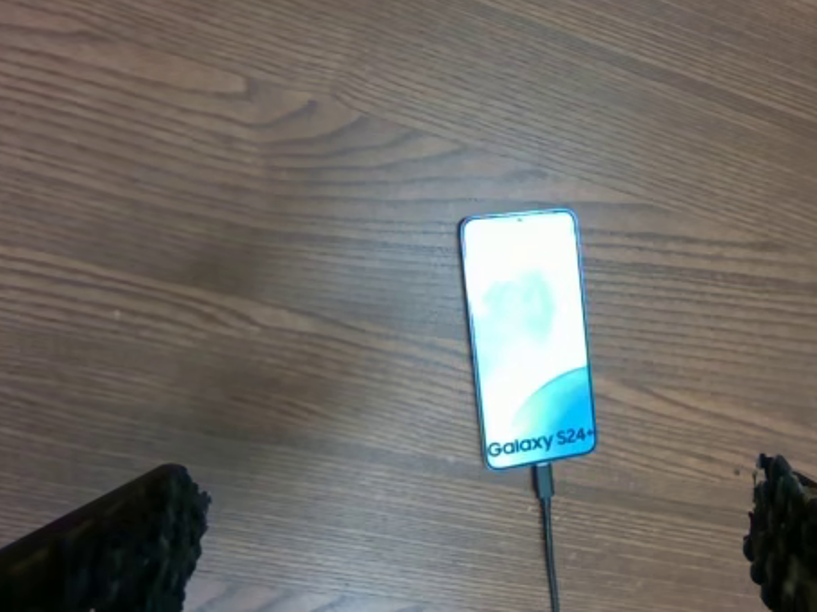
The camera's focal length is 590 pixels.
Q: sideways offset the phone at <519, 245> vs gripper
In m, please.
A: 0.023 meters to the right.
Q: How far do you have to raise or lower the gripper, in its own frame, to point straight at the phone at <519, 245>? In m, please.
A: 0.063 meters down.
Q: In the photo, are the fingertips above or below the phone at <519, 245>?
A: Below.
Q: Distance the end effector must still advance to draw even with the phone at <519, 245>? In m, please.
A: Approximately 0.265 meters.
